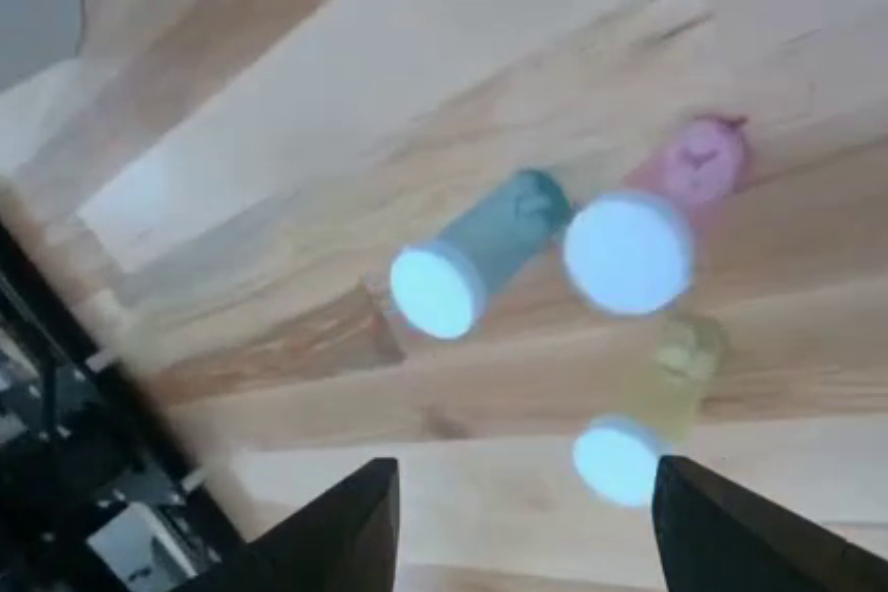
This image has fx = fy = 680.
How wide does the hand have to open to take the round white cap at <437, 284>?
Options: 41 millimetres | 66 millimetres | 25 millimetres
25 millimetres
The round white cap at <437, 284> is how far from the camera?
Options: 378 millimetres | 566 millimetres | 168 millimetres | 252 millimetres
168 millimetres
